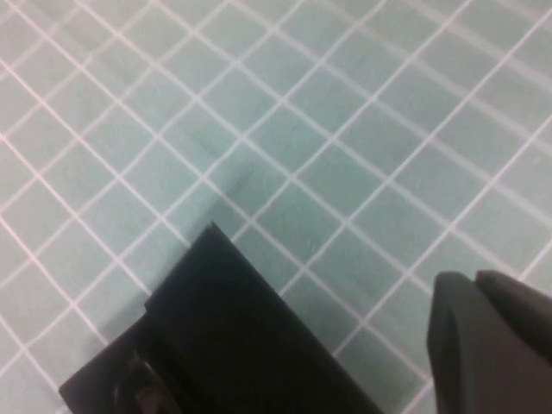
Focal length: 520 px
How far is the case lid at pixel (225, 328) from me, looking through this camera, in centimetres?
29.2

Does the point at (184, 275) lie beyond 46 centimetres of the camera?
no

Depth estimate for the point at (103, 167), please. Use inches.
15.3

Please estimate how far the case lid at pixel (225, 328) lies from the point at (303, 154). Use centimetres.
14.7

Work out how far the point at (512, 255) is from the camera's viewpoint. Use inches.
13.0

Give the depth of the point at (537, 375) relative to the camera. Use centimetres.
7.5

